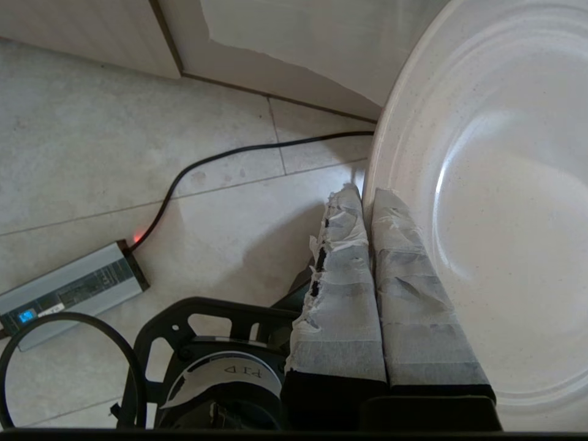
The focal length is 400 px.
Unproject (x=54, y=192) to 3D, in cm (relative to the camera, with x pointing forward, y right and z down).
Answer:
(75.5, -42.5, -5.0)

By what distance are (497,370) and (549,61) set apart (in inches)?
5.23

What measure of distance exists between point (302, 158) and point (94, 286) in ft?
1.455

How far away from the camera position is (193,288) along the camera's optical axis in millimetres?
798

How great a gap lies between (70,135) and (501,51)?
0.777 metres

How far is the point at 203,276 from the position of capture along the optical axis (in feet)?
2.603

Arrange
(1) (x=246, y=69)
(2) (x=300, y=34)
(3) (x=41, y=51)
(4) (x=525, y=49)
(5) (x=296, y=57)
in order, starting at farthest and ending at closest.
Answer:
(3) (x=41, y=51) > (1) (x=246, y=69) > (5) (x=296, y=57) > (2) (x=300, y=34) > (4) (x=525, y=49)

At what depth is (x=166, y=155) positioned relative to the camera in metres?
0.775

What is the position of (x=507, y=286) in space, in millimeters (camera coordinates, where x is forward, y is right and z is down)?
(168, 95, 29)

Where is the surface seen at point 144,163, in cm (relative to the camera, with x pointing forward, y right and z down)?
(77.1, -27.6, -10.7)

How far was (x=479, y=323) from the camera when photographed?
166 mm

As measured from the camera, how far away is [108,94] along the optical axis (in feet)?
2.485

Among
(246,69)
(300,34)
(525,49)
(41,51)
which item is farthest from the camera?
(41,51)

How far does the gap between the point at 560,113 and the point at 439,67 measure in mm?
66

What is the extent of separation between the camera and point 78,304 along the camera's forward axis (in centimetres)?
72.0

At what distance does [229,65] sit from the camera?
0.656 metres

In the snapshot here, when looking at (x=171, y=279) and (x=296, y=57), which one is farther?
(x=171, y=279)

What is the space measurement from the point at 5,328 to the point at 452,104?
0.802 m

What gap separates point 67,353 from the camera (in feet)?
2.532

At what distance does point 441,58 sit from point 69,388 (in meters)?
0.874

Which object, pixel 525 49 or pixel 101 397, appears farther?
pixel 101 397

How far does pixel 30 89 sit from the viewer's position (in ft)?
2.437

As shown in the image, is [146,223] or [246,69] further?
[146,223]
